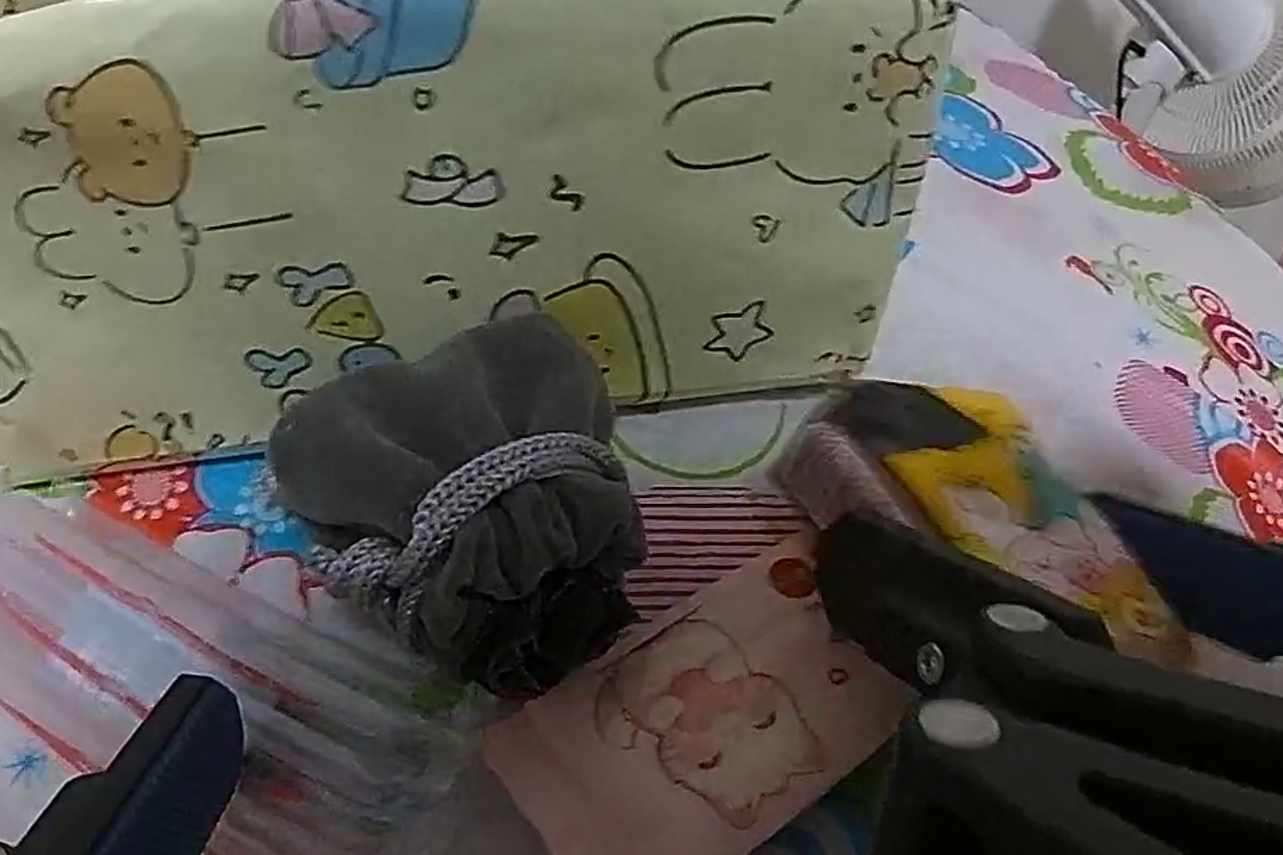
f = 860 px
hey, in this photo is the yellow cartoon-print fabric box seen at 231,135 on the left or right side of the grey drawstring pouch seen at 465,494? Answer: Left
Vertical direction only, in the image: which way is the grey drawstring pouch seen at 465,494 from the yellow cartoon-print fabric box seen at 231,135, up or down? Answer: Down
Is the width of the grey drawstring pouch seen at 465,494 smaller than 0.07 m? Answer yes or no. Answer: Yes
